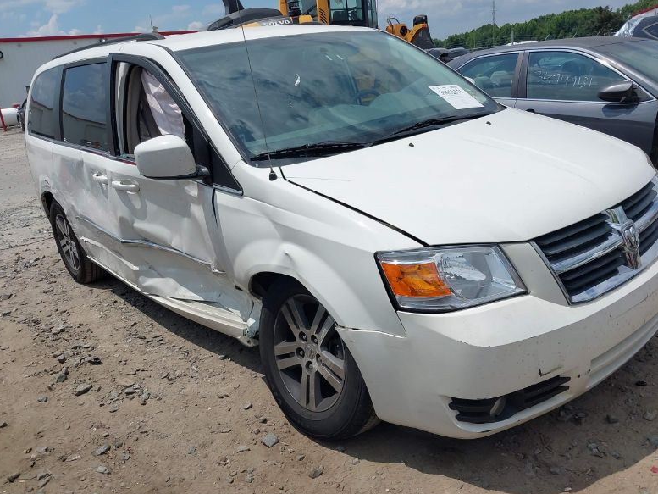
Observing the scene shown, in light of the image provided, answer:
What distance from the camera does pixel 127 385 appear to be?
3683mm

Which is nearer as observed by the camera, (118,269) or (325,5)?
(118,269)

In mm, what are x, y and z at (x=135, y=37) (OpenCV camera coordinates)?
(-1301, -1404, 4219)

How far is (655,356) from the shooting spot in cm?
318

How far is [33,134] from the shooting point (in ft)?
17.8

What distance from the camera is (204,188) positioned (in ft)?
10.3

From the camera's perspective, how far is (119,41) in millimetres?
4158

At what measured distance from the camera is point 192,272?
3556 millimetres

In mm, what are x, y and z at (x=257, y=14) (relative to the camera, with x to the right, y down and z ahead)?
(-800, -2583, 6974)

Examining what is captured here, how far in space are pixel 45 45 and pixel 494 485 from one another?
1285 inches

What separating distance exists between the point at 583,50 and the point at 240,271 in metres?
4.13

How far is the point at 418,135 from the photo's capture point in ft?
10.3

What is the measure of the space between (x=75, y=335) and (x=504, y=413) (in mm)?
3248

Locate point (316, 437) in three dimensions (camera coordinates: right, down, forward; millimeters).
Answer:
(-57, 864, 2814)

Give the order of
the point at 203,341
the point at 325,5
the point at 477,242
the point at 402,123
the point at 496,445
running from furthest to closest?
the point at 325,5, the point at 203,341, the point at 402,123, the point at 496,445, the point at 477,242

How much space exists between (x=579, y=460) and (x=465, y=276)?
3.15ft

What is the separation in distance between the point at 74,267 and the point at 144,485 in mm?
3109

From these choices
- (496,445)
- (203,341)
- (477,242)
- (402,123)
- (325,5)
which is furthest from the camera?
(325,5)

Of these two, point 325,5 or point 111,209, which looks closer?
point 111,209

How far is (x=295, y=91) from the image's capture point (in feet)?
10.8

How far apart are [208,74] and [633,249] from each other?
2210 millimetres

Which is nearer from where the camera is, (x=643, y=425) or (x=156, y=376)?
(x=643, y=425)

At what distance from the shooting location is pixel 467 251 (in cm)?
228
